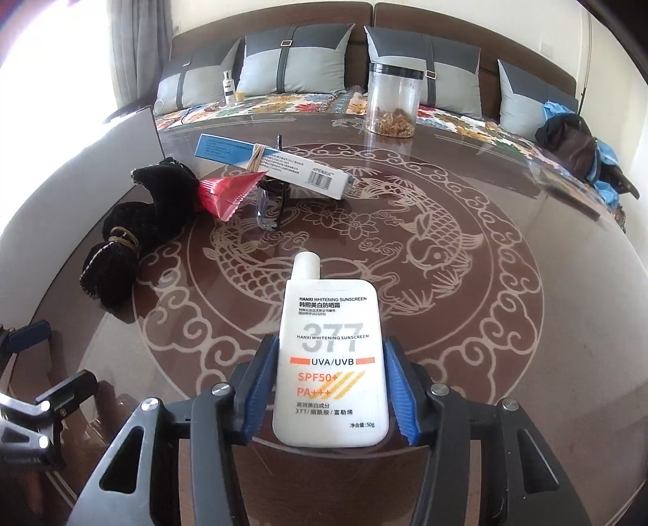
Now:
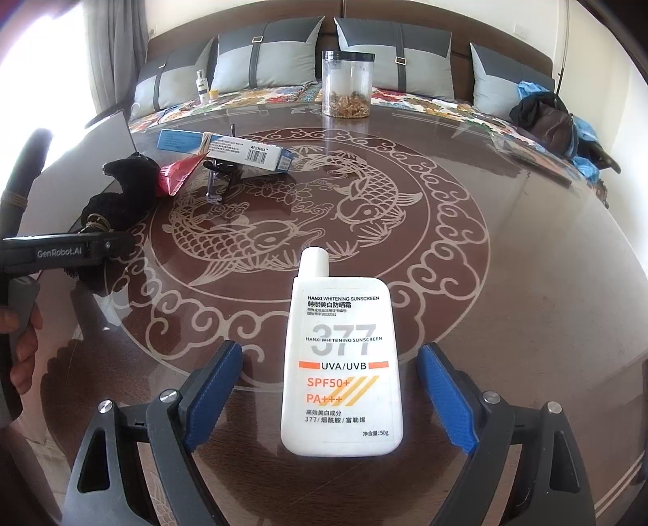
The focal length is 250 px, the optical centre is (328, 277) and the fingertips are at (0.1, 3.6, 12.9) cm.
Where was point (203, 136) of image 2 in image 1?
[254, 148]
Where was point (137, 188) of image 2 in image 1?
[173, 203]
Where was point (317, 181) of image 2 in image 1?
[380, 213]
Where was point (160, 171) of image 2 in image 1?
[201, 185]
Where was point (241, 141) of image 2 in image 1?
[300, 160]
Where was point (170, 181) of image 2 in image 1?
[219, 201]
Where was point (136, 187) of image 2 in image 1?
[172, 202]
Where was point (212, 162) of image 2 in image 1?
[263, 179]
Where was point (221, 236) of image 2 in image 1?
[281, 273]
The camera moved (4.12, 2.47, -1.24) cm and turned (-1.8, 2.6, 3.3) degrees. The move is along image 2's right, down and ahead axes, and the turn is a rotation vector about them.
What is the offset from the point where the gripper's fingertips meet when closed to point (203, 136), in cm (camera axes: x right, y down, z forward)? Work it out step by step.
In image 1: (254, 148)
Lens distortion: too large to triangulate
Depth by eye ≈ 18.0 cm
Right of the camera ≈ -11.4 cm
Down from the camera ≈ -13.0 cm
From the fingertips = (right, down, depth) - fingertips = (-11.4, -13.0, 18.0) - (0.1, 3.6, 12.9) = (-11.5, -16.6, 5.1) cm
Between the fingers? no
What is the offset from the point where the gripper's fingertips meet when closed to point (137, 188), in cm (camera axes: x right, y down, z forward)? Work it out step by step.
In image 1: (173, 203)
Lens distortion: too large to triangulate
Depth by eye ≈ 16.6 cm
Right of the camera ≈ -17.3 cm
Down from the camera ≈ -8.1 cm
From the fingertips = (right, down, depth) - fingertips = (-17.3, -8.1, 16.6) - (0.1, 3.6, 12.9) = (-17.4, -11.7, 3.7) cm
Between the fingers? no
